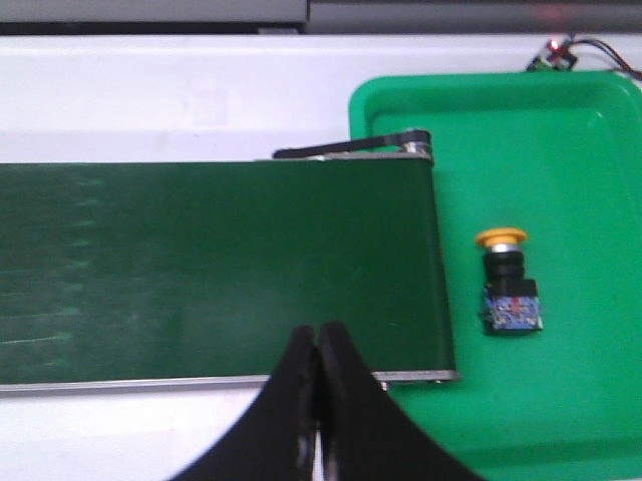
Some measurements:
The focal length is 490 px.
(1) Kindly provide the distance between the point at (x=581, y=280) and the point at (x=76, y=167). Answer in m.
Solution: That's roughly 0.385 m.
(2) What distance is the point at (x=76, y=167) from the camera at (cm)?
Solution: About 33.7 cm from the camera.
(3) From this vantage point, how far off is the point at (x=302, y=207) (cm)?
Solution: I'd say 33.4 cm.
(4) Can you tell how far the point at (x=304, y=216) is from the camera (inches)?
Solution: 13.0 in, roughly.
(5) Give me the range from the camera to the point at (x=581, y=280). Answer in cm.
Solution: About 39.2 cm from the camera.
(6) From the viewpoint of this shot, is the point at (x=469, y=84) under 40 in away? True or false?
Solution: true
